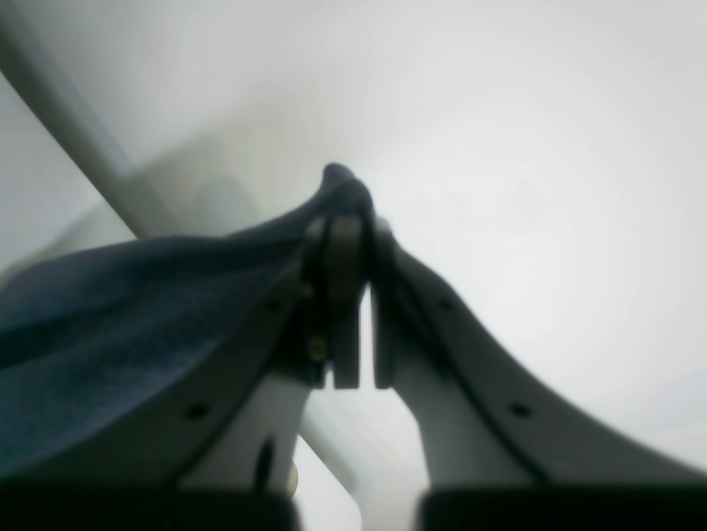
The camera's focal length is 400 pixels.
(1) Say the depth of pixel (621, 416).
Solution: around 54.6 cm
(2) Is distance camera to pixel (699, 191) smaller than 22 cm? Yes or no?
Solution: no
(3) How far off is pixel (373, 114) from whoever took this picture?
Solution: around 47.0 cm
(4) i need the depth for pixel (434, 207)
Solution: around 49.8 cm
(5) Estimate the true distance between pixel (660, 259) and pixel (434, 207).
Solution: around 26.3 cm
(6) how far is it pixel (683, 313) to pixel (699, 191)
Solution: around 14.8 cm
